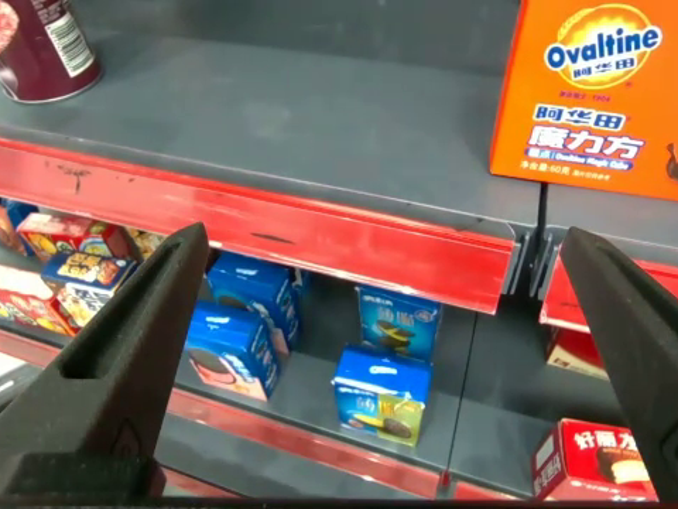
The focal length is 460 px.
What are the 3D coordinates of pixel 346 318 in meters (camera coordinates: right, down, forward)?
(0.011, 0.088, 0.642)

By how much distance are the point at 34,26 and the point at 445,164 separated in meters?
0.271

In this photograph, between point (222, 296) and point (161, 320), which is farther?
point (222, 296)

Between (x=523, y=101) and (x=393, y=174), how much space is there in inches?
2.94

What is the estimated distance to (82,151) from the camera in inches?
11.91

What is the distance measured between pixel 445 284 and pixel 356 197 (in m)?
0.065

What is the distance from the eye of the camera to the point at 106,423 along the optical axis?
7.2 centimetres

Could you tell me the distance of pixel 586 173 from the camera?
0.720 feet

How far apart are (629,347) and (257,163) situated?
21.8cm

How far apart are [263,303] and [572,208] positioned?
37.8 cm

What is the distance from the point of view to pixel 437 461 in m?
0.526

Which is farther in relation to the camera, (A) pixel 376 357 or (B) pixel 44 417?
(A) pixel 376 357

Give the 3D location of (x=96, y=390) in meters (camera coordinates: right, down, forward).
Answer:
(-0.038, 0.021, 0.074)

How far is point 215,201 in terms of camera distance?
10.55 inches

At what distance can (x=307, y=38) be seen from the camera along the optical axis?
0.364 metres

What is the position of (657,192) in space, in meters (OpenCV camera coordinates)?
(0.151, -0.029, 0.215)

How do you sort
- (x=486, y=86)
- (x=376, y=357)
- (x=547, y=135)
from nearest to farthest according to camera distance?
(x=547, y=135) → (x=486, y=86) → (x=376, y=357)

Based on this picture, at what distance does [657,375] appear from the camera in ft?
0.271

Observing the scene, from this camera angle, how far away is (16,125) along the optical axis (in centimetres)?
31.8

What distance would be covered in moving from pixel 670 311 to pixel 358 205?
171 mm

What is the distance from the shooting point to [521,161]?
22.7 centimetres

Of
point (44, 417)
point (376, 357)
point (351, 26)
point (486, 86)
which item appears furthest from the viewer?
point (376, 357)

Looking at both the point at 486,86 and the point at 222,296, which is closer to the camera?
the point at 486,86
